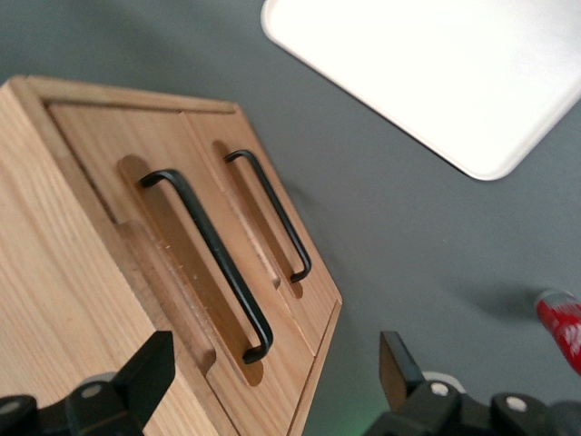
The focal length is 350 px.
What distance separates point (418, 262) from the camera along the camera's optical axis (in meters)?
0.507

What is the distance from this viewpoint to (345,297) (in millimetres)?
556

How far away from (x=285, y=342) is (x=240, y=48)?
401 mm

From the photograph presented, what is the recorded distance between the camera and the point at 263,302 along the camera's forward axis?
343 mm

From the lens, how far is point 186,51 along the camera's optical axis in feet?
1.700

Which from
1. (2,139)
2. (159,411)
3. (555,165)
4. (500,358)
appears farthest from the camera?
(500,358)

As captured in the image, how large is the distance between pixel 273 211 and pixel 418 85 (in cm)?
24.5

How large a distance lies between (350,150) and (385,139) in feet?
0.160

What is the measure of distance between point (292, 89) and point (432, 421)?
18.56 inches

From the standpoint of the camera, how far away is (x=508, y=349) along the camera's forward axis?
0.502 m

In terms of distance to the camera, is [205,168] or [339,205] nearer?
[205,168]

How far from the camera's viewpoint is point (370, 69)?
45.7 cm

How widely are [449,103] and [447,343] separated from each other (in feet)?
1.143

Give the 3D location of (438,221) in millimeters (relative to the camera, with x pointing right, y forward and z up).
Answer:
(200, 484, -4)

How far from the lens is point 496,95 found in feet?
1.397

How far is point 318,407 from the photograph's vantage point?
62.6 centimetres

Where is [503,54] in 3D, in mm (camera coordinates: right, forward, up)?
(249, 413, 196)

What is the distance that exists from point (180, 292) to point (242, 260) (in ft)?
0.346

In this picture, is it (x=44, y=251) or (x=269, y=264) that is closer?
(x=44, y=251)

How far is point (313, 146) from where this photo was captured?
0.506 metres

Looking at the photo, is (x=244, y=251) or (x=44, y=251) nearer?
(x=44, y=251)

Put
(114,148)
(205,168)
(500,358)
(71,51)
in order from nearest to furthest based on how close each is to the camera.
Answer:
(114,148), (205,168), (500,358), (71,51)

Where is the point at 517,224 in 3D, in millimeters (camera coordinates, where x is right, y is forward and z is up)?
(294, 456, -8)
